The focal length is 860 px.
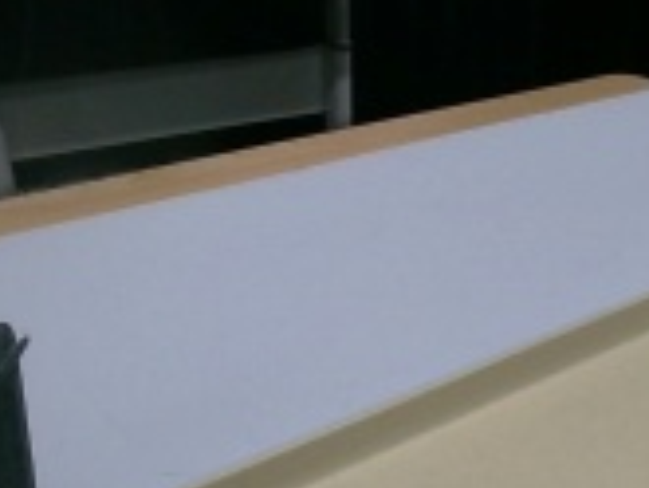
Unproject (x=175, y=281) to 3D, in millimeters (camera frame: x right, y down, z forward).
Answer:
(-67, 17, 389)

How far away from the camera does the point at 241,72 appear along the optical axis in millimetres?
1896

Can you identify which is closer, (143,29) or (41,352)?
(41,352)

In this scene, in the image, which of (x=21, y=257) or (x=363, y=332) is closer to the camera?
(x=363, y=332)

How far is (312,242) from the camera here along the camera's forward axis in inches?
16.63

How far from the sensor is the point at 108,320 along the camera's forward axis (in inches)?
14.13

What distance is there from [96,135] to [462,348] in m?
1.58

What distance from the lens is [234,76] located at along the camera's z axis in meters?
1.90

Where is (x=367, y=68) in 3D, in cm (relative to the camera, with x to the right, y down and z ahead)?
(10.1, -39.3, 197.1)

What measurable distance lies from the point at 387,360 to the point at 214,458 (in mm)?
83

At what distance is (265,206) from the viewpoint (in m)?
0.46

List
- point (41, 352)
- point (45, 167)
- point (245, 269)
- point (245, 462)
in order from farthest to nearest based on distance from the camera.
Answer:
point (45, 167) > point (245, 269) > point (41, 352) > point (245, 462)

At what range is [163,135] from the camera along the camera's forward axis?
1.87 meters

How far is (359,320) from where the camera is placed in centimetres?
35.7

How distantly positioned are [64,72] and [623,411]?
166.5cm

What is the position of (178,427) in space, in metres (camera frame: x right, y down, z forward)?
(-0.050, 0.064, 0.295)

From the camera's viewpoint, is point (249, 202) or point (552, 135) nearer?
point (249, 202)

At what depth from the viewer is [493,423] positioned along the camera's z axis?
0.29 m

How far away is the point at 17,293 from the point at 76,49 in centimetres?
150.0

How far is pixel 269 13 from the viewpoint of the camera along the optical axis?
190.4cm

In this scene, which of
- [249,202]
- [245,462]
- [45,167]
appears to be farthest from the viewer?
[45,167]

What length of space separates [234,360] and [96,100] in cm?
154.5

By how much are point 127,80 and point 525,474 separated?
1649mm
